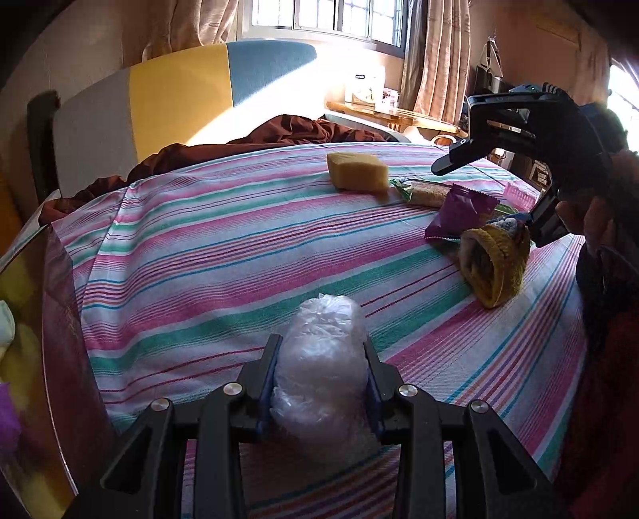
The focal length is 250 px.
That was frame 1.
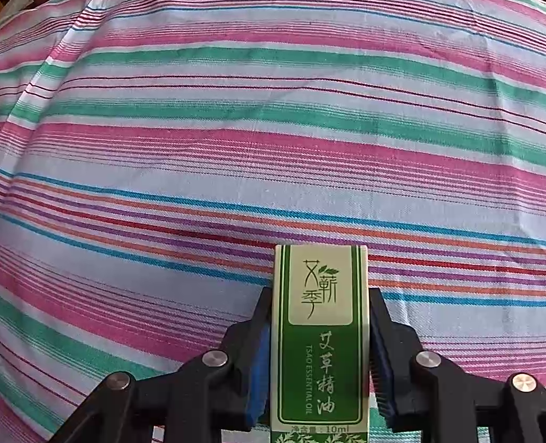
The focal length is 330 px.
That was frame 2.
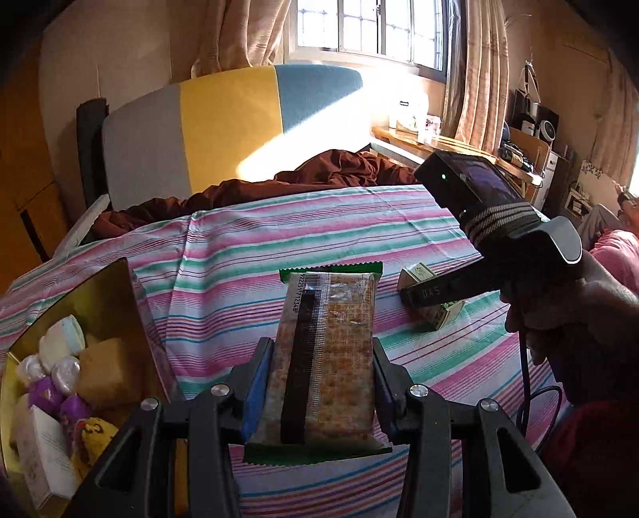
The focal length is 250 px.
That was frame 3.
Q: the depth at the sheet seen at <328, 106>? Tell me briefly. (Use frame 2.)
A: Estimated at 6.2 in.
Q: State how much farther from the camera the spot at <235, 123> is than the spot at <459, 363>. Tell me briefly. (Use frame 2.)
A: By about 2.0 in.
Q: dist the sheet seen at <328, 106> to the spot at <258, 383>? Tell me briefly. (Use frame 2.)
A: 5.2 in
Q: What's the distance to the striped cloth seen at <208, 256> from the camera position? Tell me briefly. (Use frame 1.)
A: About 6.9 in.
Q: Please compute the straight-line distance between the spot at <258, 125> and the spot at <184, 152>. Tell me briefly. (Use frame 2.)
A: 1.6 in
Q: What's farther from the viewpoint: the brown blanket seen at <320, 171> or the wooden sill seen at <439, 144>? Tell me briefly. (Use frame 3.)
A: The wooden sill.
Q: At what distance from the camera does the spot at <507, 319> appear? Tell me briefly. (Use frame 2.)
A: 4.4 in, roughly.
